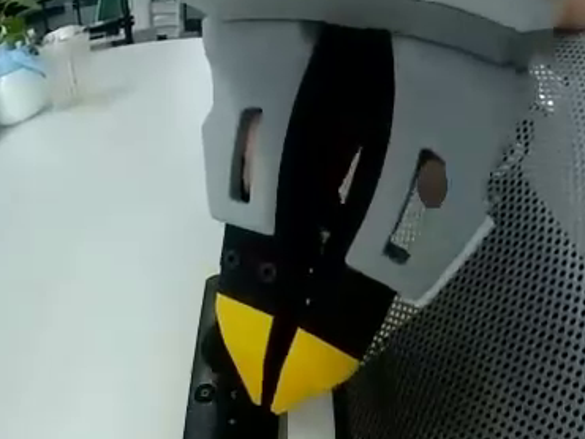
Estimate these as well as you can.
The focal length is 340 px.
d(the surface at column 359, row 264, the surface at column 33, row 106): 59.5 centimetres
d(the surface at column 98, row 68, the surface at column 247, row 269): 82.9 centimetres
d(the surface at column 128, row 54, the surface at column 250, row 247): 96.8 centimetres
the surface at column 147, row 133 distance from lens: 33.5 centimetres
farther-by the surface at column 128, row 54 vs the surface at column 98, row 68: 13.3 centimetres
